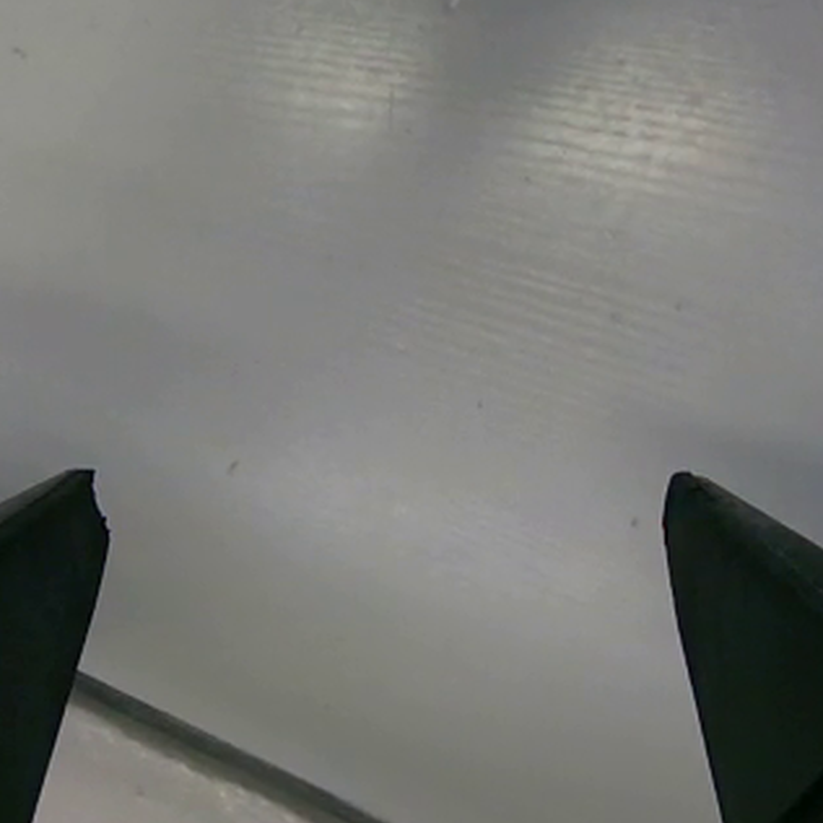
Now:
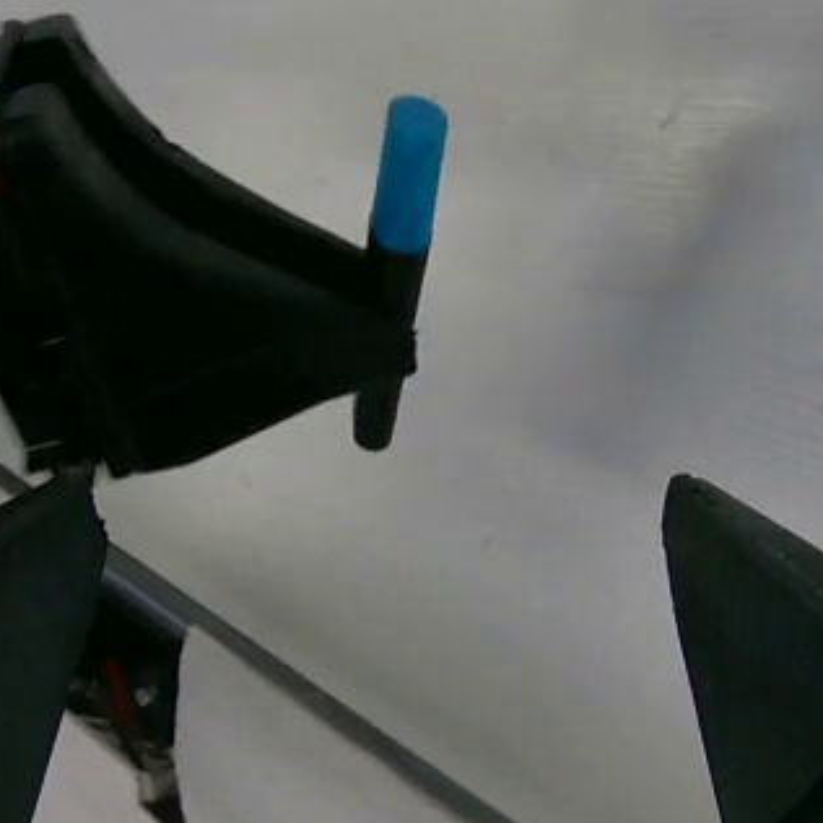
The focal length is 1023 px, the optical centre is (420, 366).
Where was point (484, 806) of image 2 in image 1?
[229, 750]
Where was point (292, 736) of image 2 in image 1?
out of view
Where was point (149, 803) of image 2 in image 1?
out of view
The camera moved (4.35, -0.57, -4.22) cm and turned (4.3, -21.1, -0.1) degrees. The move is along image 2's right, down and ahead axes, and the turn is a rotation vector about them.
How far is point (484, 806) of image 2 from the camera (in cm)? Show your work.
In image 1: (229, 750)
Lens distortion: small
With the camera's turn undone = (229, 750) rotated by (-4.3, 21.1, 0.1) degrees = (609, 841)
Disparity in x = 609 - 484 = 125 px
Pixels from centre = 609 - 420 = 189 px
Depth = (focal length * move right - pixels from centre * move ahead) / disparity = (1023 * 4.35 - 189 * (-4.22)) / 125 = (4450.05 - (-797.58)) / 125 = 5247.63 / 125 = 42.0 cm
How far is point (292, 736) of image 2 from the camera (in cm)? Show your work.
In image 1: out of view, so can't triangulate
Depth ≈ 50.5 cm
